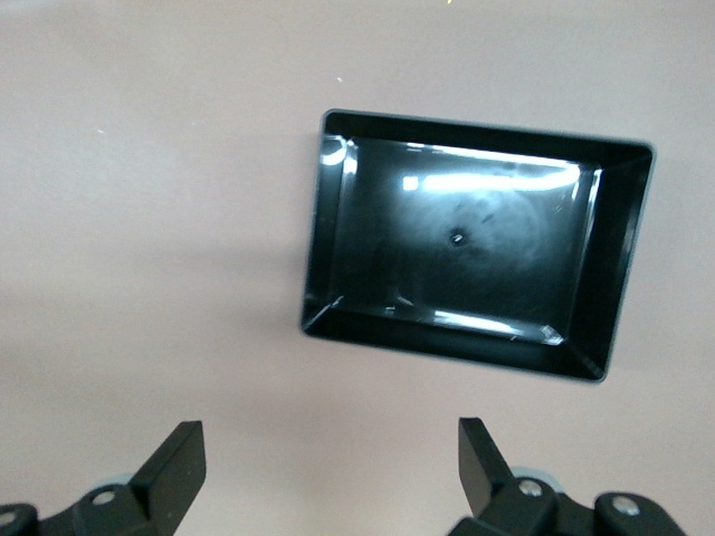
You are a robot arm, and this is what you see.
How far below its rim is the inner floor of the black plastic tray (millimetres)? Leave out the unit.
74
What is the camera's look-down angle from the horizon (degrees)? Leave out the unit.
78
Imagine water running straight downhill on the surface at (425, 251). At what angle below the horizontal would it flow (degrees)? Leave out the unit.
0
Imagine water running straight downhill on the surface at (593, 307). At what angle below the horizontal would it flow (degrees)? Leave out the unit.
82
